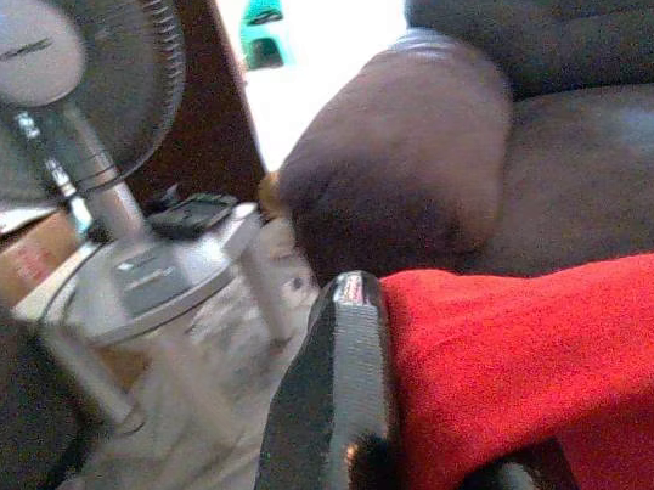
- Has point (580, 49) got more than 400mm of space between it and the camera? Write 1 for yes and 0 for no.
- 1
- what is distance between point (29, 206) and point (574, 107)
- 796mm
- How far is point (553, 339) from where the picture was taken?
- 59mm
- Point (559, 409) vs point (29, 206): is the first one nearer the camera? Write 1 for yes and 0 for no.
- 1
